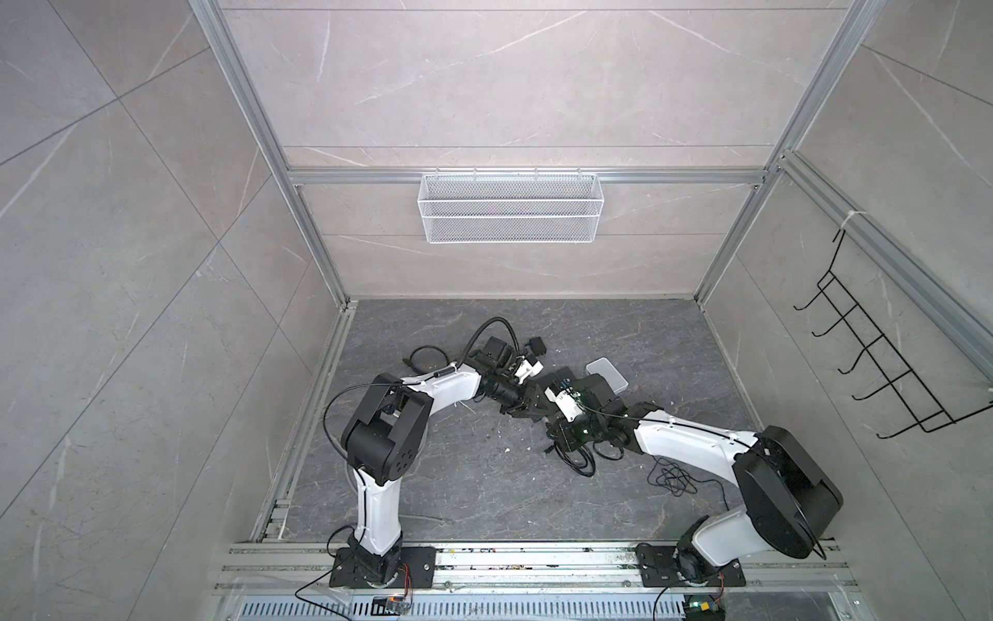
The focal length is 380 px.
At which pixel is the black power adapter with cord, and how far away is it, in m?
(538, 346), 1.098 m
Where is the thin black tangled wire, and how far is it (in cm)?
(666, 472), 86.9 cm
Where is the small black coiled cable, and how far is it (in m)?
(408, 361), 1.062 m
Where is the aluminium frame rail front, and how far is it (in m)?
(246, 566), 0.764 m
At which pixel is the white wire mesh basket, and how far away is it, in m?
(567, 211), 0.909 m
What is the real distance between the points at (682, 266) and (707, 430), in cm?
77.4
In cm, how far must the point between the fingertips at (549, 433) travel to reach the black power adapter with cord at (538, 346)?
29.0
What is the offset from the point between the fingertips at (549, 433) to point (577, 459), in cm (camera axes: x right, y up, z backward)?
6.7, -6.4, -0.9
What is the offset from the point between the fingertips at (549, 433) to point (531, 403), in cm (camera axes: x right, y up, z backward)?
-4.6, 8.3, 6.4
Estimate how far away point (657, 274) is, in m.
1.210
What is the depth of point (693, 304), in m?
1.261
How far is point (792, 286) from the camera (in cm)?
92.5
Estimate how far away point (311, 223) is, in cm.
103.7
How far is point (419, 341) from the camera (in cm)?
112.5
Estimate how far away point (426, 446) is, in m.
0.914
